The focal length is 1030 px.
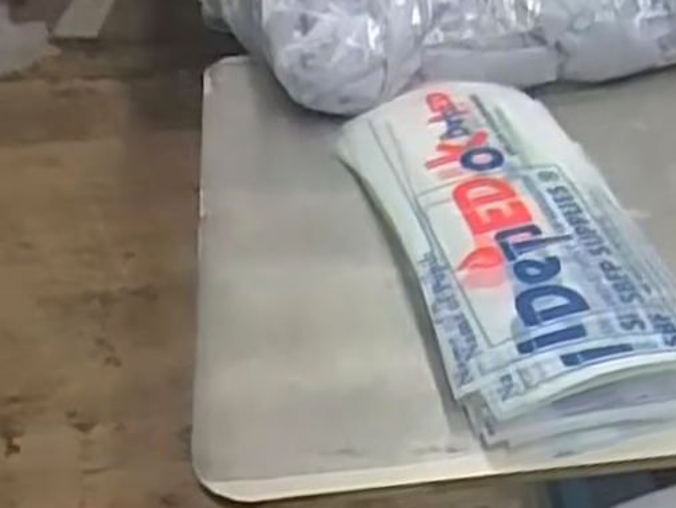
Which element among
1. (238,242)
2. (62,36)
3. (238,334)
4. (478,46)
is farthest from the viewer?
(62,36)

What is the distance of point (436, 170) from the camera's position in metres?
0.580

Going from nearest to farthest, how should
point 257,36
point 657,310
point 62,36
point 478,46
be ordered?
point 657,310
point 478,46
point 257,36
point 62,36

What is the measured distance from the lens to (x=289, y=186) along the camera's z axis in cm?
63.5

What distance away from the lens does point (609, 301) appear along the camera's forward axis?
0.476 m

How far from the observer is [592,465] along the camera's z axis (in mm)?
439

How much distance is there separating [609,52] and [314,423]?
13.79 inches

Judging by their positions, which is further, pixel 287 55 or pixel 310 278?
pixel 287 55

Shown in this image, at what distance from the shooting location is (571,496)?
0.549 metres

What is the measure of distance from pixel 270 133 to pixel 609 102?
0.226 meters

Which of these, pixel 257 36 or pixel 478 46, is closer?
pixel 478 46

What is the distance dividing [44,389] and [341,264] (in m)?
1.261

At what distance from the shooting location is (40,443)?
5.039 ft

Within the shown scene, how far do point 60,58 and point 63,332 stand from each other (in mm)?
1066

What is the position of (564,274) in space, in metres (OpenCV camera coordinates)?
(0.109, 0.010, 0.492)

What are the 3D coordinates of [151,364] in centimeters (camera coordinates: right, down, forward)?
(-29.6, 17.8, 168.6)

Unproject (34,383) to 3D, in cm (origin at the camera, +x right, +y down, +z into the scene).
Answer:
(-48.5, 20.9, 171.2)

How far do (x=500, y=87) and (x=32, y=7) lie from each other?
7.622 ft

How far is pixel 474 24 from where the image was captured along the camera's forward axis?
2.147ft

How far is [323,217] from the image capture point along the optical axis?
597mm

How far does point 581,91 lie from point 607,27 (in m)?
0.047

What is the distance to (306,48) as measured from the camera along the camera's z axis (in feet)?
2.146

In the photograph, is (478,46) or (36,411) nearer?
(478,46)
